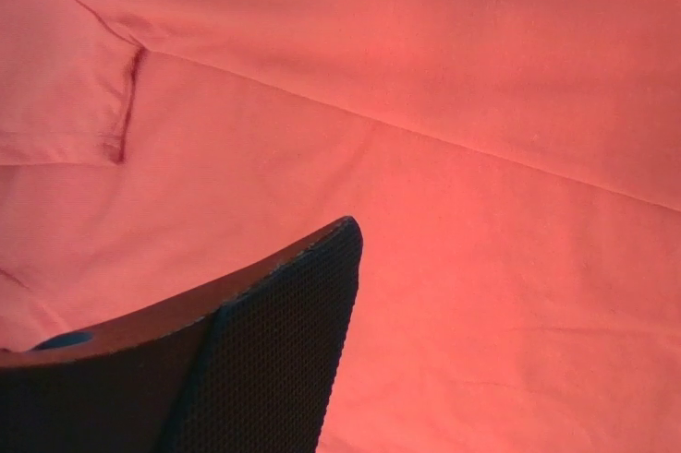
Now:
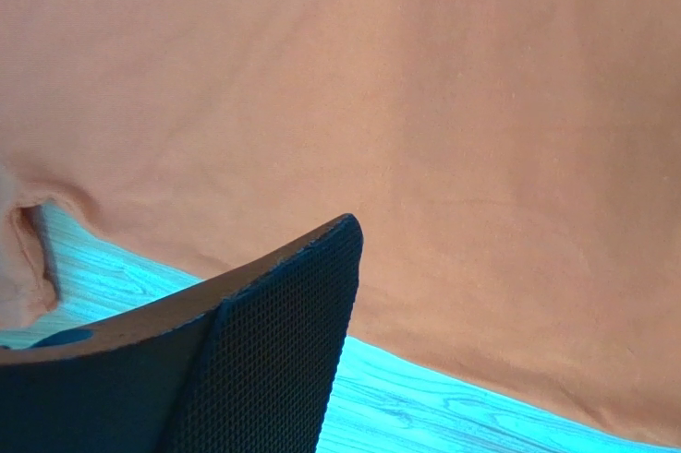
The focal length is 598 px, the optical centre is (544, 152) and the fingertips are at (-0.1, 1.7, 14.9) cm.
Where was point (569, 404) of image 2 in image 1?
out of view
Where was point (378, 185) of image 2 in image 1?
[406, 365]
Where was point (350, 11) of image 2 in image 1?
[380, 217]
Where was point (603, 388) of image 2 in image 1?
out of view
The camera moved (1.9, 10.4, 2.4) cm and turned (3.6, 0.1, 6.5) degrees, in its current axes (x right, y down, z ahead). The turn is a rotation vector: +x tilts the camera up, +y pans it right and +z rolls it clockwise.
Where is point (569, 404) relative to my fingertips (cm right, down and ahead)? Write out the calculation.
In image 1: out of view, so can't triangulate
Depth ≈ 27.7 cm
Right of the camera = (x - centre x) · depth / focal length = (569 - 544) · 27.7 / 598 = 1.2 cm
Down from the camera = (y - centre y) · depth / focal length = (404 - 152) · 27.7 / 598 = 11.7 cm
From the fingertips = (right, down, depth) - fingertips = (1.2, 11.7, 27.7) - (-0.1, 1.7, 14.9) = (1.3, 10.0, 12.8) cm
Would closing now pinch that exact spot? no
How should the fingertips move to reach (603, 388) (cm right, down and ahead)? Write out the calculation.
In image 1: out of view, so can't triangulate
Depth ≈ 27.2 cm
Right of the camera = (x - centre x) · depth / focal length = (603 - 544) · 27.2 / 598 = 2.7 cm
Down from the camera = (y - centre y) · depth / focal length = (388 - 152) · 27.2 / 598 = 10.7 cm
From the fingertips = (right, down, depth) - fingertips = (2.7, 10.7, 27.2) - (-0.1, 1.7, 14.9) = (2.8, 9.0, 12.3) cm
Would closing now pinch that exact spot? no
